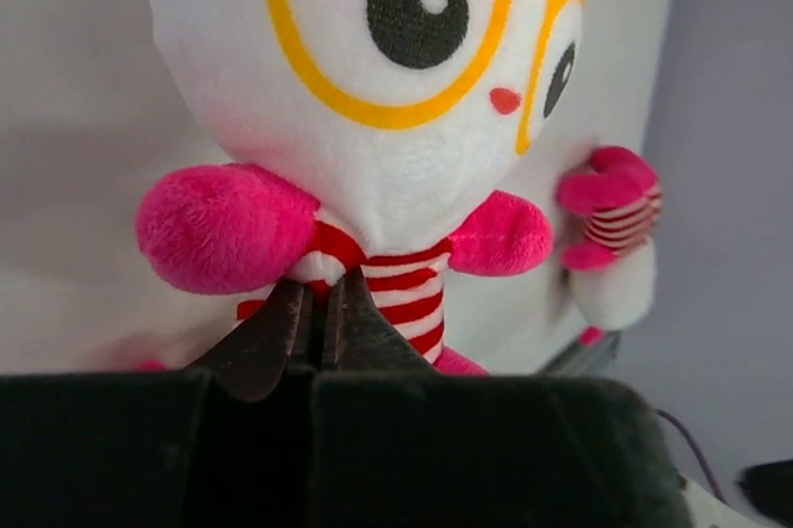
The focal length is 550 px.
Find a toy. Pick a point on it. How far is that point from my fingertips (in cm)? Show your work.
Where the fingertips would meet: pixel (326, 269), depth ≈ 14.9 cm
Toy: pixel (367, 25), depth ≈ 10.2 cm
Ahead = object depth − fingertip depth = 10.2 − 14.9 = -4.7 cm
Right of the fingertips ≈ 0.9 cm
Down from the fingertips ≈ -5.0 cm
Total distance = √(ahead² + right² + down²) = √((-4.7)² + 0.9² + (-5.0)²) = 6.9 cm
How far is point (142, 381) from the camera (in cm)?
3.4
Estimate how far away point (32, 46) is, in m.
0.173
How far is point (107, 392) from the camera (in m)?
0.033
